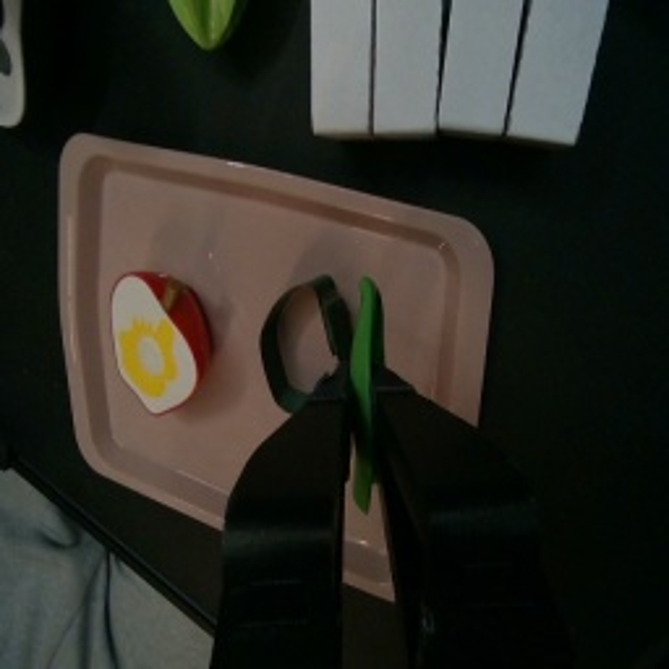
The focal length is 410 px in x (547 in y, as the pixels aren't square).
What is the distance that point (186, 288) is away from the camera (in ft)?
0.74

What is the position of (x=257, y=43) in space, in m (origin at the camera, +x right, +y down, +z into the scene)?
(-0.038, -0.104, 0.195)

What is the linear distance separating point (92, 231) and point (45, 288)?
0.06 metres

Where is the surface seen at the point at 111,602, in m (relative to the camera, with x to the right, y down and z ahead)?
(-0.258, 0.231, 0.464)

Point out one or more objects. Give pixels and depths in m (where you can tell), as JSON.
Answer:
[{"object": "plate", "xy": [314, 236], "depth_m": 0.202}, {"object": "corn husk", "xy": [364, 327]}]

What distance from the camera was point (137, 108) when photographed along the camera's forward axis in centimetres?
22.1

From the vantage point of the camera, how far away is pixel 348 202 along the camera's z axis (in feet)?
0.61

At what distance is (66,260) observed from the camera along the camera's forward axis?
0.24 m

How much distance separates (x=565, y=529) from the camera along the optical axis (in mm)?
192

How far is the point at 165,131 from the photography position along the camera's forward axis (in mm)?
218

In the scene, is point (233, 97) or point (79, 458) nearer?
point (233, 97)

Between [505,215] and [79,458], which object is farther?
[79,458]

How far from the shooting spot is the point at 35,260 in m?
0.27

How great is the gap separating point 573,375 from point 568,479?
0.04 meters

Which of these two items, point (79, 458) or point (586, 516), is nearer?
point (586, 516)

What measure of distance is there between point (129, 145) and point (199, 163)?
0.05 metres

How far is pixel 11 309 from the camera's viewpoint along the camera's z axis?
0.28 metres

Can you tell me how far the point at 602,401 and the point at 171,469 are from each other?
241mm
